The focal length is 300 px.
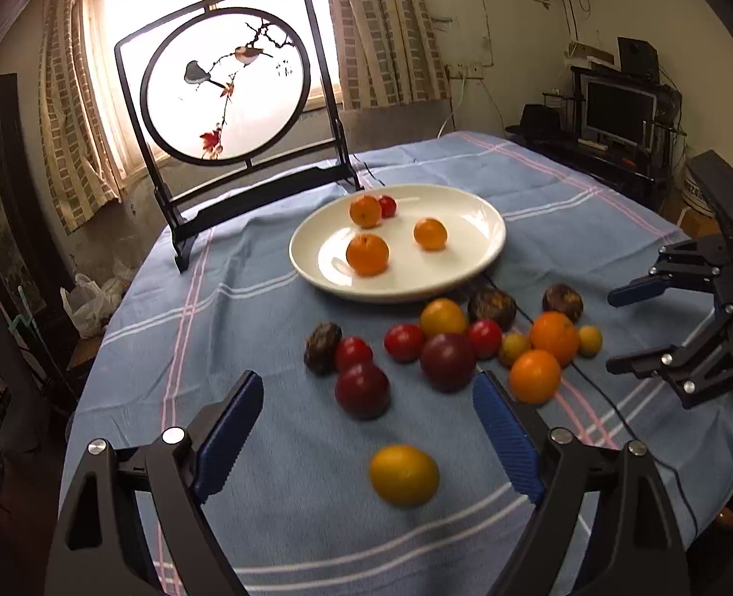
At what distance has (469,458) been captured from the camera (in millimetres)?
162

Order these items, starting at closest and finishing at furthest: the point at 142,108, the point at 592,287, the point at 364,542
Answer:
the point at 364,542 → the point at 592,287 → the point at 142,108

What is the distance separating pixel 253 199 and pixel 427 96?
0.85 metres

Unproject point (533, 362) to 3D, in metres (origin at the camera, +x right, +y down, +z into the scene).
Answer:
(0.110, 0.043, 0.173)

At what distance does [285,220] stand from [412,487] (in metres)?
0.46

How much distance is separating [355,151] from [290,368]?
112.9cm

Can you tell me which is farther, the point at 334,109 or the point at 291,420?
the point at 334,109

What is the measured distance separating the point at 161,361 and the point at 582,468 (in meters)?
0.36

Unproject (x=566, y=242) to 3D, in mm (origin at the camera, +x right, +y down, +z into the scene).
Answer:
(254, -70, 315)

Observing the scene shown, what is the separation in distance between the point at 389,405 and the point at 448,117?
4.299 feet

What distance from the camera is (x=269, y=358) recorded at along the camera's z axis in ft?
0.85

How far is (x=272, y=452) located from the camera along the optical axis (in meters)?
0.19

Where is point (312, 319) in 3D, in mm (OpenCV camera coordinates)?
(-53, 22, 291)

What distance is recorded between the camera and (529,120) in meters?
1.03

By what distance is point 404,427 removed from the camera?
7.53 inches

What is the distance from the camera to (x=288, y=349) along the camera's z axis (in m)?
0.27

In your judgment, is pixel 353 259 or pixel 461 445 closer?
pixel 461 445

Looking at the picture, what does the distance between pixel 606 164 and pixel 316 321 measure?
45.62 inches

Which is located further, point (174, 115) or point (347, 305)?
point (174, 115)

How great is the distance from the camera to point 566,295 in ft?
0.75

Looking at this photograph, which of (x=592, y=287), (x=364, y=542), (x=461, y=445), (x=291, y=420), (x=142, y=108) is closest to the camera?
(x=364, y=542)

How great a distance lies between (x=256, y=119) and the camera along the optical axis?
0.42 meters

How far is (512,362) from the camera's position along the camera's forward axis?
0.20 meters
